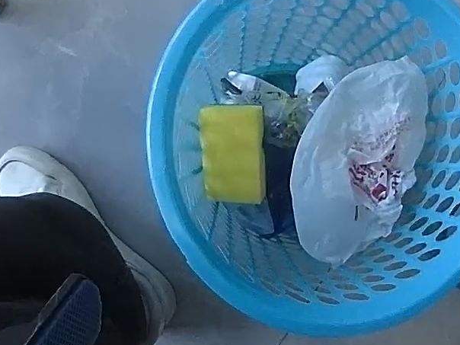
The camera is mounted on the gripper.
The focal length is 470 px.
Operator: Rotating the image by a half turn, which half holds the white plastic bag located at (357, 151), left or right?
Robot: left
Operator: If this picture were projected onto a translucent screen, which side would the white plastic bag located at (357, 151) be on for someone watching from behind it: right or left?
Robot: left
